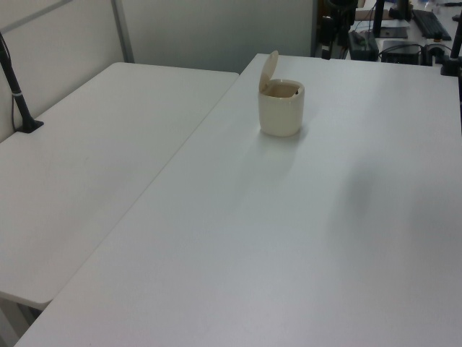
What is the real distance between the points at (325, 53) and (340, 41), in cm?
9.8
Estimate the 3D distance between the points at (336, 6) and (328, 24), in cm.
4.4
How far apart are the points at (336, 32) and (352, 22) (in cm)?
10.4
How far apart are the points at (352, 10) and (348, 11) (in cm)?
3.1
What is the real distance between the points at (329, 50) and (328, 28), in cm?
6.2
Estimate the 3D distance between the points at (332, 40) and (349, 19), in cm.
8.2
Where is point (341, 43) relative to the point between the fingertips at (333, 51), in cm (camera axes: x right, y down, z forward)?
2.5, -2.8, 2.4
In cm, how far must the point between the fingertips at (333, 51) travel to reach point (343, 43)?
4.5
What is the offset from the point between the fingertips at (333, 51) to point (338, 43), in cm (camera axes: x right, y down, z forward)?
1.9, -2.8, 2.9
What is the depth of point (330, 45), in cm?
101.7
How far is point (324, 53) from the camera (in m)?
1.032
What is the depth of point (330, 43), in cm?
100.7
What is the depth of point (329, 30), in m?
0.976
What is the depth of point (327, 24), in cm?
97.3
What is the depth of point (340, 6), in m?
0.969
